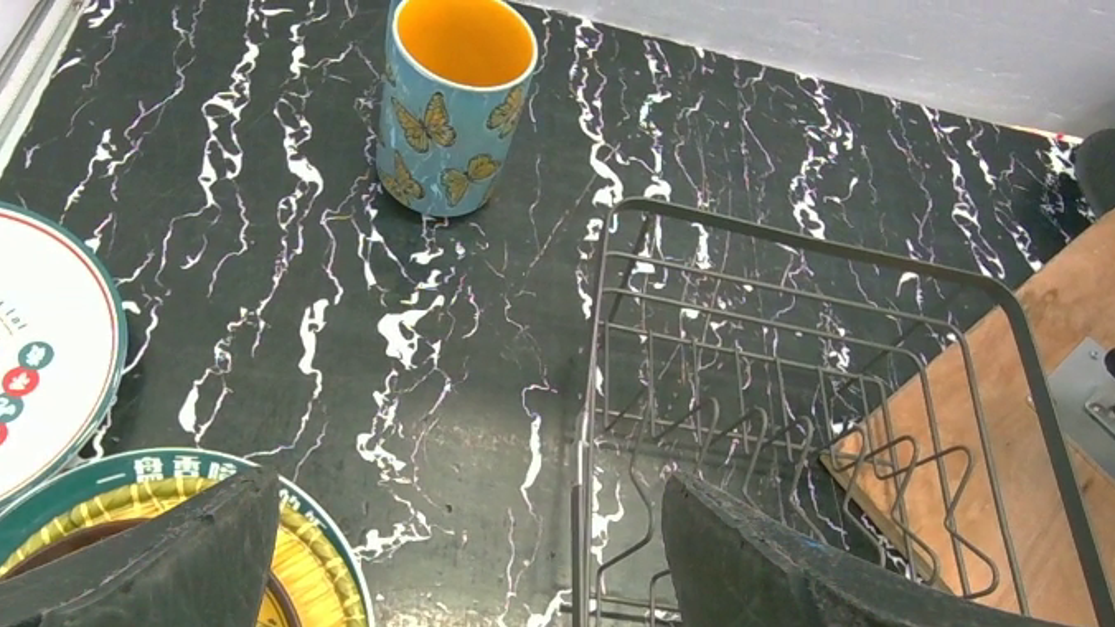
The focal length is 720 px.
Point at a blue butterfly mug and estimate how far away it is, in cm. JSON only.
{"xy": [459, 42], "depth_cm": 44.0}
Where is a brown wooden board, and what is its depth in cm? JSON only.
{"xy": [1105, 296], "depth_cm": 57.4}
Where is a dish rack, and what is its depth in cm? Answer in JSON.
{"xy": [766, 325], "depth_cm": 47.7}
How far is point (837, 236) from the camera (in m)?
0.560
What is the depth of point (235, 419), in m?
0.400
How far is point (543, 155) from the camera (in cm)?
53.5
